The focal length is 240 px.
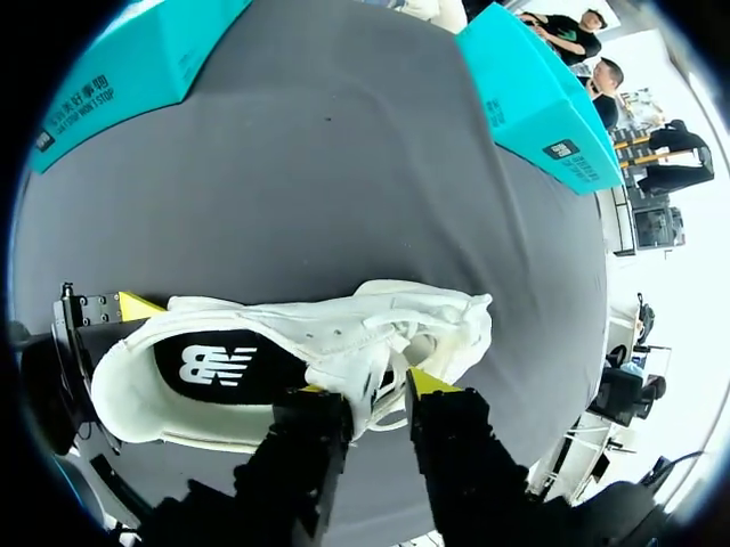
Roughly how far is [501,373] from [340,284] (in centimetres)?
24.1

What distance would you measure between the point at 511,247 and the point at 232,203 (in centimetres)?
31.8

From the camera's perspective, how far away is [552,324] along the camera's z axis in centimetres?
33.3

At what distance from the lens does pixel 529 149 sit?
0.283 meters

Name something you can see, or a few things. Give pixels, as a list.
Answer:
- tongue (362, 357)

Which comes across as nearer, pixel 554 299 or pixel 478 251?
pixel 478 251

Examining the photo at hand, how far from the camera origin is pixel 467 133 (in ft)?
0.848

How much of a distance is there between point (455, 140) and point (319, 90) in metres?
0.170

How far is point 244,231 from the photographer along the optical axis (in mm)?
165

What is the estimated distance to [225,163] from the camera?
0.154m

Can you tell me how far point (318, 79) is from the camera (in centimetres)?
18.3

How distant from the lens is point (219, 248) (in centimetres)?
15.6

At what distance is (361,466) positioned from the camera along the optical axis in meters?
0.199

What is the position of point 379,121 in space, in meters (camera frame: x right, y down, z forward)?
(-0.004, -0.166, 0.210)

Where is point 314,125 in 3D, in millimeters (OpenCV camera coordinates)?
(-64, -145, 184)

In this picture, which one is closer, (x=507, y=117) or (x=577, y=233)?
(x=507, y=117)

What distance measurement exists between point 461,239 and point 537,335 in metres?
0.214

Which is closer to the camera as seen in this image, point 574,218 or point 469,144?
point 469,144
